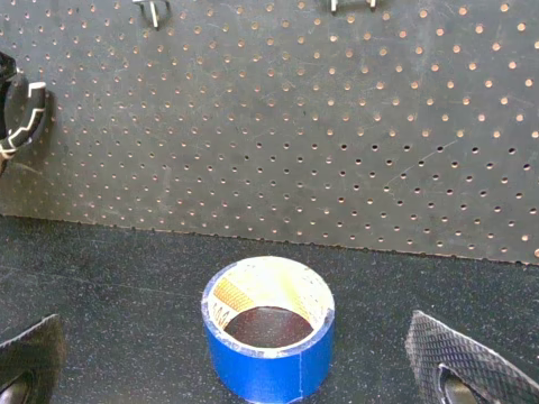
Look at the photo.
Question: Would the jaws have to travel up or down in the wrist-cam image to be aimed directly at the tape roll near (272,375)?
Answer: Down

Question: distance left right from fingers to the tape roll, in cm?
Answer: Right: 2.0 centimeters

Question: State the lateral offset of the pliers with respect to the gripper tips. (in cm)
Answer: Left: 25.9 centimeters

Question: From the fingertips, how far forward (along the gripper axis) is the pliers, in cm?
Answer: 30.7 centimeters

